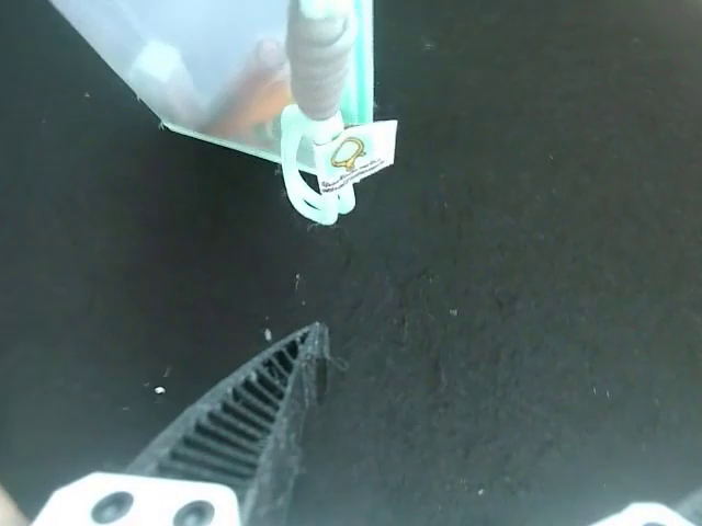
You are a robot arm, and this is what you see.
**Question:** the depth at pixel column 680, row 159? A rough figure will do.
**Answer:** 29 centimetres.

**Question:** Checking: how far is pixel column 157, row 174 from my camera right now? A rough figure will do.
**Answer:** 27 centimetres.

**Question:** Work out how far pixel column 415, row 384 is from the camera's viewpoint. A rough figure will do.
**Answer:** 26 centimetres.

**Question:** Depth estimate for pixel column 14, row 264, please. A rough figure will do.
**Answer:** 26 centimetres.

**Question:** What distance separates pixel column 49, row 151 from the camera? A rough figure will do.
**Answer:** 27 centimetres.

**Question:** How far into the scene is pixel column 410, row 98, counting from the camera? A rough figure will do.
**Answer:** 29 centimetres.

